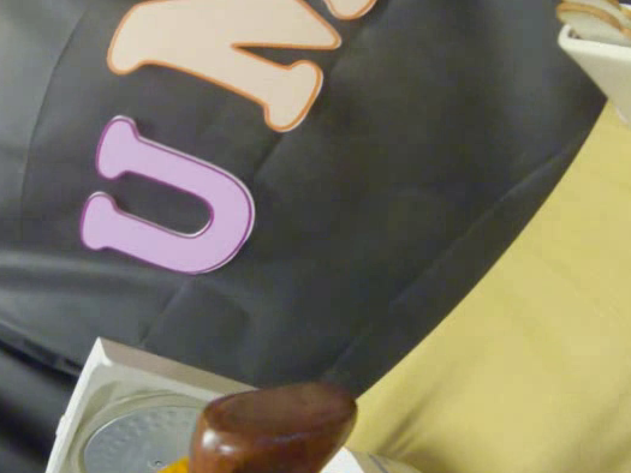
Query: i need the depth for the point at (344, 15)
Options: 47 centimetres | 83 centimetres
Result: 47 centimetres
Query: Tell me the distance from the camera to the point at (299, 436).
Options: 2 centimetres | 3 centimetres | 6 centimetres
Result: 6 centimetres
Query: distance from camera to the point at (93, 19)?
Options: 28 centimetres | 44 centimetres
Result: 44 centimetres
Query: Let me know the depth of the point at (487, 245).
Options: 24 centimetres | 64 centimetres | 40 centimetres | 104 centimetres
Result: 64 centimetres
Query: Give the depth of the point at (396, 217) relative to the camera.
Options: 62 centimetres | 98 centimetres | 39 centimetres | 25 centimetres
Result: 62 centimetres
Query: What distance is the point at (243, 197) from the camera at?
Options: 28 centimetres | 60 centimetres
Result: 60 centimetres
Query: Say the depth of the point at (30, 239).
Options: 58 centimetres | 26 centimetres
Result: 58 centimetres
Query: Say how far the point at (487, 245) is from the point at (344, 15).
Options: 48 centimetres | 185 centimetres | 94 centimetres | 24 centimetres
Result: 48 centimetres
